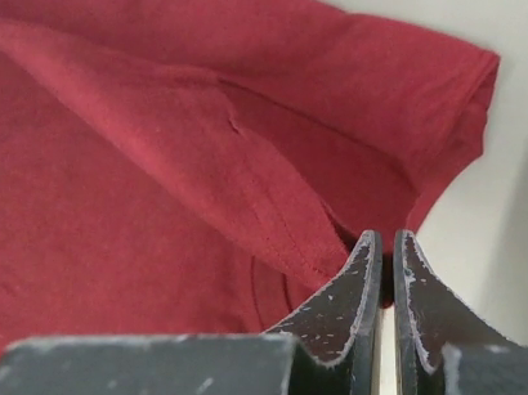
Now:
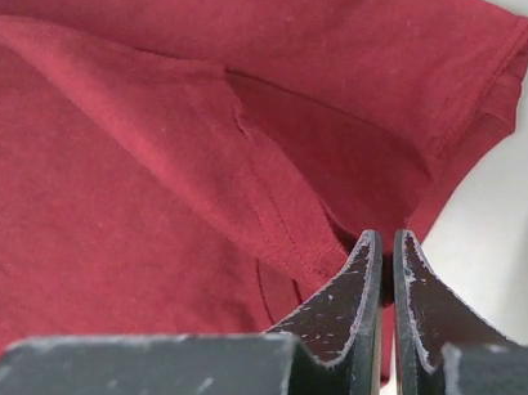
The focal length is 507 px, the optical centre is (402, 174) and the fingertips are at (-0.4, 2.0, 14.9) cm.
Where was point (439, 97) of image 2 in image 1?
[419, 115]
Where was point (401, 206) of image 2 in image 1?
[385, 217]
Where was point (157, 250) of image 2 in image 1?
[159, 269]
